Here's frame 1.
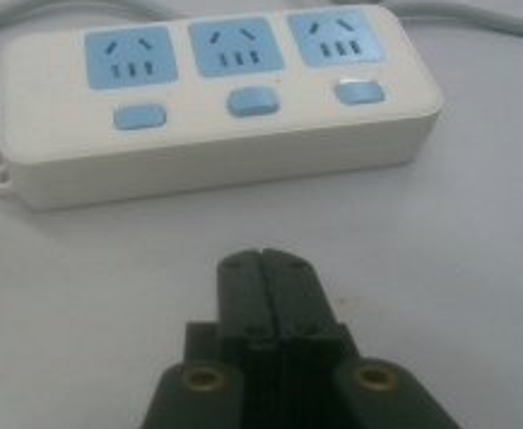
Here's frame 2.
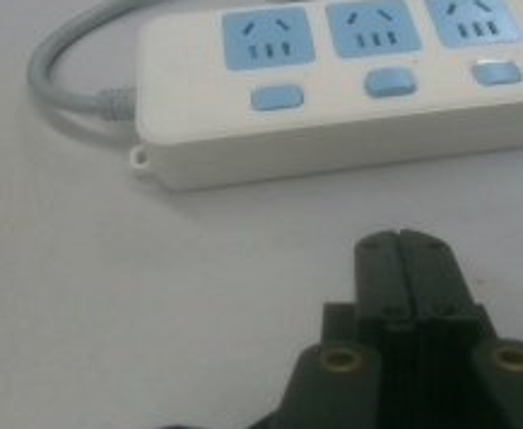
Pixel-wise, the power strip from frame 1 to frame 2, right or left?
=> Right
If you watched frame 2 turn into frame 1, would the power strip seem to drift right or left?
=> Left
